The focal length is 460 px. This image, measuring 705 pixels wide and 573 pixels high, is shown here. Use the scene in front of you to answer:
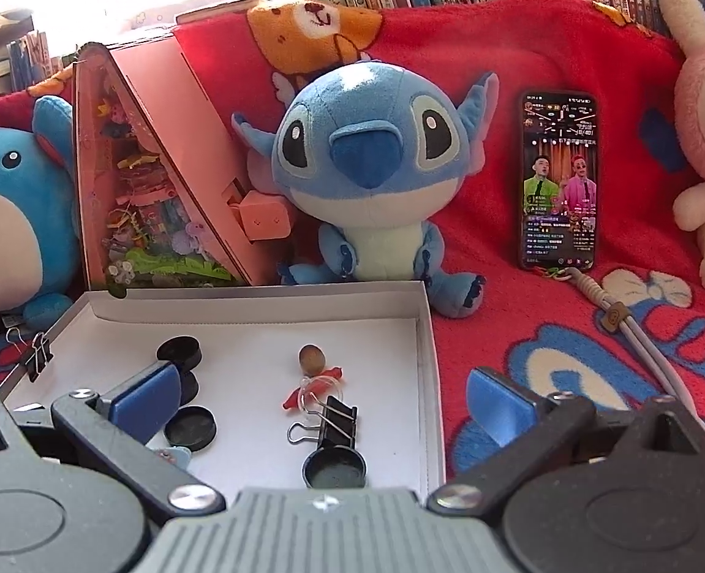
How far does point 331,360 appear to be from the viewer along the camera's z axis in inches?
12.31

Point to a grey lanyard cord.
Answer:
[639, 344]

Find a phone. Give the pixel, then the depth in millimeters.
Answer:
(558,181), 369 millimeters

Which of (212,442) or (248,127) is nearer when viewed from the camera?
(212,442)

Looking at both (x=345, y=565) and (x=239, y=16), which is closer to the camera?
(x=345, y=565)

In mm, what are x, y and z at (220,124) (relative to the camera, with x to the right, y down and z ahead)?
(-116, -143, 373)

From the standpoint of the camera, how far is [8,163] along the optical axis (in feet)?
1.000

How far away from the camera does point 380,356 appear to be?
31.0cm

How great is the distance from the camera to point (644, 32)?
0.311 metres

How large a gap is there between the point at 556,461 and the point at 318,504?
0.141 feet

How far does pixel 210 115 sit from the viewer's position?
1.180 feet

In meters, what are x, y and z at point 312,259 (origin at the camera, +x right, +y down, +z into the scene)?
(-0.032, -0.022, 0.368)

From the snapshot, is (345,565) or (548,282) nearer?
(345,565)

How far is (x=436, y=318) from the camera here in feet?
1.127

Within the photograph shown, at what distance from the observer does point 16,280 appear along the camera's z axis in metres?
0.326

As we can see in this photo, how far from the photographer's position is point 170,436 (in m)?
0.255

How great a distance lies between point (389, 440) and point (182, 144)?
25.0 cm

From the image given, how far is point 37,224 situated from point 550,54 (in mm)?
475

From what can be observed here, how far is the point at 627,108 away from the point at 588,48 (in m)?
0.074
